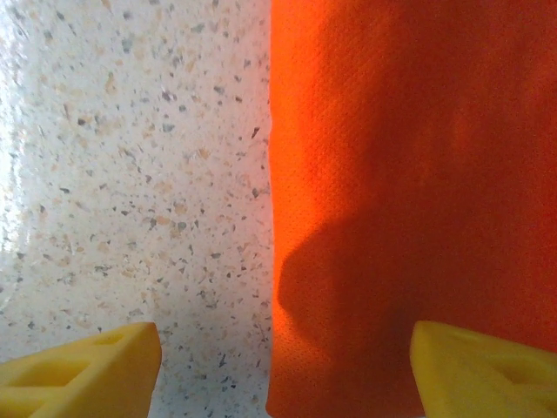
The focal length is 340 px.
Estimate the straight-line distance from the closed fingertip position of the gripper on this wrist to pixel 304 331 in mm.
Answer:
16

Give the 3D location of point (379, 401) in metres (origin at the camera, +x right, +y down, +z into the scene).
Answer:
(0.034, 0.065, 0.116)

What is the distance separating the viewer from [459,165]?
0.11 m

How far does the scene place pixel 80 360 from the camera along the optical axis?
71 mm

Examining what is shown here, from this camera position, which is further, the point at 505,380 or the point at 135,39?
the point at 135,39

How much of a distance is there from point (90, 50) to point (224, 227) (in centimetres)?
6.9

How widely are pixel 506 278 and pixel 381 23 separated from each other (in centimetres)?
9.7

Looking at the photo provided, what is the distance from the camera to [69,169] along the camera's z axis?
0.347ft

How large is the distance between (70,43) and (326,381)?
132 mm

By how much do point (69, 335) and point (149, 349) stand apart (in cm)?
4.7

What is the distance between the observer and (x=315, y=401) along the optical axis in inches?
4.45

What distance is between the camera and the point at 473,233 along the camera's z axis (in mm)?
116

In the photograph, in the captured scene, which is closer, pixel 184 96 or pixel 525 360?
pixel 525 360

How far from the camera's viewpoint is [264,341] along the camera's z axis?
5.17 inches

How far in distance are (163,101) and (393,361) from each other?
115 millimetres

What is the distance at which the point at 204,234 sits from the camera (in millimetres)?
119

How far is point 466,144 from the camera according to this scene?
0.11 meters

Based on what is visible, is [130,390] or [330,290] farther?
[330,290]

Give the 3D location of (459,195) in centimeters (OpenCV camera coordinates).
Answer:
(5.9, -0.6, 11.2)

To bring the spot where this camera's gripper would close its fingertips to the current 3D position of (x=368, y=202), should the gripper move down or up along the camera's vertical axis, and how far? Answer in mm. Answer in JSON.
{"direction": "up", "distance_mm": 38}

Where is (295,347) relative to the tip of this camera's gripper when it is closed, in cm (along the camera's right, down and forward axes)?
(0.4, 0.9, 1.7)

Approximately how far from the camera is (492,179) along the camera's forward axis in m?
0.11

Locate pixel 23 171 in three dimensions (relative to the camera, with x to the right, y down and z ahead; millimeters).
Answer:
(-78, -13, 103)

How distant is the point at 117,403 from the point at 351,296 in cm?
6.8

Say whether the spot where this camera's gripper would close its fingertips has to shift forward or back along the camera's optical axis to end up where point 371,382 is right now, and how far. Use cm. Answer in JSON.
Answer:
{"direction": "forward", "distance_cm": 2.1}
